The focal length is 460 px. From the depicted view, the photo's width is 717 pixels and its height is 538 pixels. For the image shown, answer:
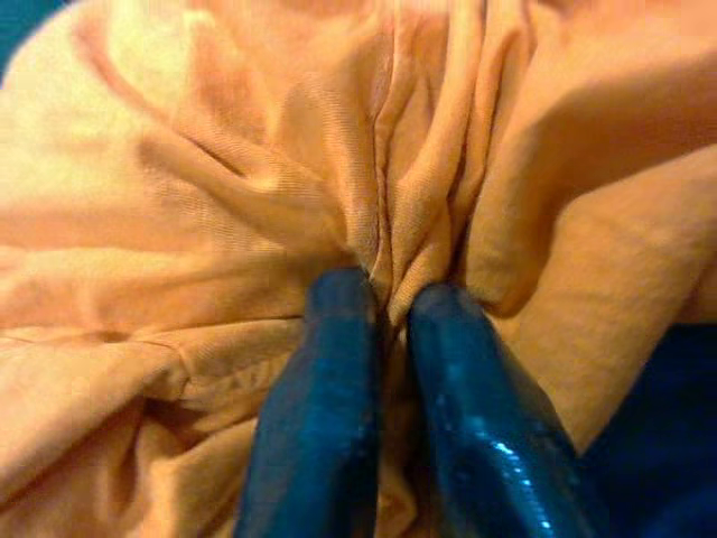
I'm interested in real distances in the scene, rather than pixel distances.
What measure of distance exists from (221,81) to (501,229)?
66 mm

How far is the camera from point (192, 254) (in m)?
0.093

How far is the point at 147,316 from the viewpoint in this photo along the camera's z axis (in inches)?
3.69

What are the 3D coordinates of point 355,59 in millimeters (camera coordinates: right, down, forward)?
(-2, -44, 94)

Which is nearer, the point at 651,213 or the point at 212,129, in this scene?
the point at 651,213

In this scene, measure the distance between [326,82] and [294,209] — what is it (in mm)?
27

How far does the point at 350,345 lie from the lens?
6.9 cm

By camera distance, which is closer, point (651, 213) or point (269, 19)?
point (651, 213)

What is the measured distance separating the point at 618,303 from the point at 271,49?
8.4cm

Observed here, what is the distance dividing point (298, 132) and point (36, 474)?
7.8 cm

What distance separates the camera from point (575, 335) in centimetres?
7.8

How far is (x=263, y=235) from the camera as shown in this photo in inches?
3.72

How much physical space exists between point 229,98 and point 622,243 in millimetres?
81

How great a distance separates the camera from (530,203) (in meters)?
0.087

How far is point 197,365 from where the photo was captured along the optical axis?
0.087m

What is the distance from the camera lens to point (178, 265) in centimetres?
9.3

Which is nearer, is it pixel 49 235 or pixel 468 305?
pixel 468 305

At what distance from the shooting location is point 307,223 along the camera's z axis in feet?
0.312

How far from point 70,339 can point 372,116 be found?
0.079 m

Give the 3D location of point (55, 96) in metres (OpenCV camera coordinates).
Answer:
(-0.070, -0.040, 0.103)

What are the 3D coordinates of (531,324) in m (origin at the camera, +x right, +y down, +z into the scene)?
(0.032, 0.010, 0.087)
